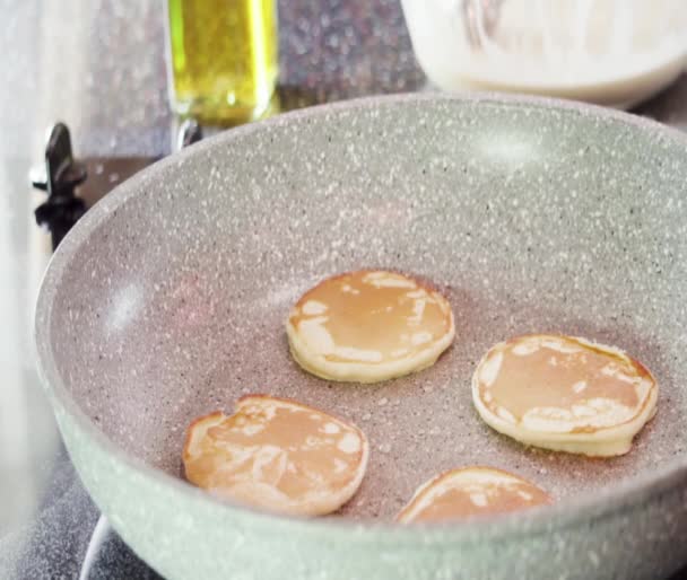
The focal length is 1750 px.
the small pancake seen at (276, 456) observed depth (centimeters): 69.1
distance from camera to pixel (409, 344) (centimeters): 75.3
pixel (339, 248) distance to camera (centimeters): 81.5
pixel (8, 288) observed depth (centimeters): 83.0
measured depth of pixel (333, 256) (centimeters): 81.4
